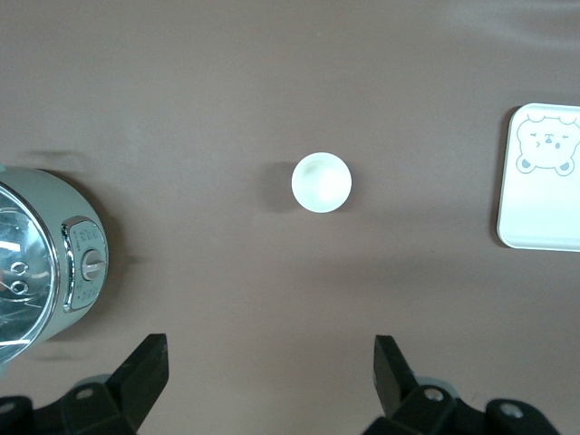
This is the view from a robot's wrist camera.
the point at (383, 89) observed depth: 0.525 m
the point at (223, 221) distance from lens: 0.537 m
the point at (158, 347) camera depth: 0.139 m
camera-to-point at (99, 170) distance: 0.523 m
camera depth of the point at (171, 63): 0.511 m
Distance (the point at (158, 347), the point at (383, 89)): 0.497 m
